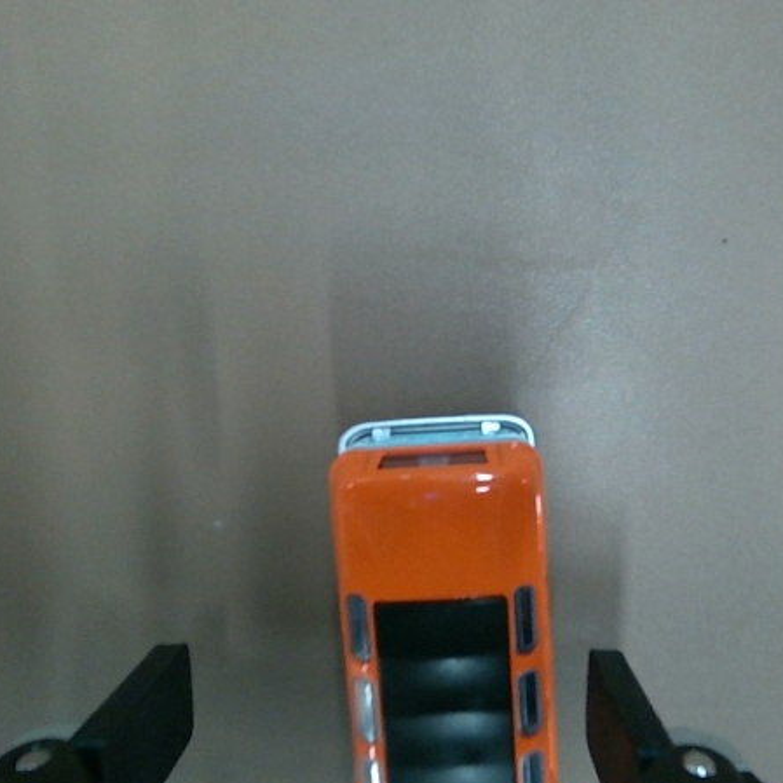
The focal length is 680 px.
How much left-right adjustment before the fingers are lined up with the bus at pixel (440, 628)? Use cm.
right by 1.1
Vertically, in the gripper's view, how far is the bus at pixel (440, 628) from the jaws' center line? Use cm.
up by 1.7
Tell me the distance from the viewpoint to the bus at pixel (440, 628). Use cm. Number only.
14.5
